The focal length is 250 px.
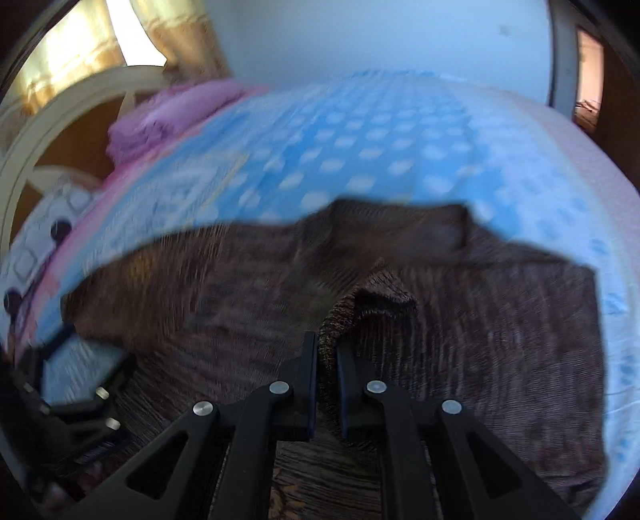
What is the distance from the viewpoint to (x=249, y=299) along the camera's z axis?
0.189m

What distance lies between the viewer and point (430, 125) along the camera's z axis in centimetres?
33.3

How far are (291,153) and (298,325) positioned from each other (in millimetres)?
279

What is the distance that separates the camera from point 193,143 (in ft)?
1.693

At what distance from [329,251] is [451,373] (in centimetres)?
13.0

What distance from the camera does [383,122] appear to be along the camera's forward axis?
36.4cm

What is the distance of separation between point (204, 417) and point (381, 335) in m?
0.110

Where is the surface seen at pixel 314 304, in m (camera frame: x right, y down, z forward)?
(-0.006, 0.021, 0.172)

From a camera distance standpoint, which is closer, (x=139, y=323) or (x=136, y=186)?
(x=139, y=323)

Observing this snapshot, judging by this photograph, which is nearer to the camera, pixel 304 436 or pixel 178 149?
pixel 304 436

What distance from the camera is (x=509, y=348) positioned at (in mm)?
119

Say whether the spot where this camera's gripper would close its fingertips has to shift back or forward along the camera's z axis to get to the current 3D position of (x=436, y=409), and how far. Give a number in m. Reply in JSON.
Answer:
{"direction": "back", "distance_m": 0.065}

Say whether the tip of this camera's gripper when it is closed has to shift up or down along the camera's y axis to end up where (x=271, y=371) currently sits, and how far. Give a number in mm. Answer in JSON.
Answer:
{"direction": "down", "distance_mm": 27}

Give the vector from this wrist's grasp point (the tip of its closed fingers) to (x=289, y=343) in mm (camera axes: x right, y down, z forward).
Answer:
(-23, 10, 31)

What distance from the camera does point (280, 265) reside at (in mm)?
204

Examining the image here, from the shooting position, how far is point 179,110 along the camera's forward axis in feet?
2.074

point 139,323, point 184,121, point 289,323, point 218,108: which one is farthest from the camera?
point 218,108

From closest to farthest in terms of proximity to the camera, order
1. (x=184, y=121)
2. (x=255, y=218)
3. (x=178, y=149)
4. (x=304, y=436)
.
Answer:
1. (x=304, y=436)
2. (x=255, y=218)
3. (x=178, y=149)
4. (x=184, y=121)

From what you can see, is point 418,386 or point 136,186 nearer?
point 418,386

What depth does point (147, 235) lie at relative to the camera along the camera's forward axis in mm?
292

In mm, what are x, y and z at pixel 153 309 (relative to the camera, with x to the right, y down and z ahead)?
(-169, 34, 200)

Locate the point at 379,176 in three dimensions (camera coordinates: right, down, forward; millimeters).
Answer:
(66, -115, 266)

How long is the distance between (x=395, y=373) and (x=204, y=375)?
0.133 meters

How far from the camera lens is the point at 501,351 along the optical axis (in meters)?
0.120

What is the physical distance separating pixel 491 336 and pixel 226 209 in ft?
0.971

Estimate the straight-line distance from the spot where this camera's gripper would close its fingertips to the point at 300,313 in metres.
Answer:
0.046

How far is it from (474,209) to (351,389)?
214mm
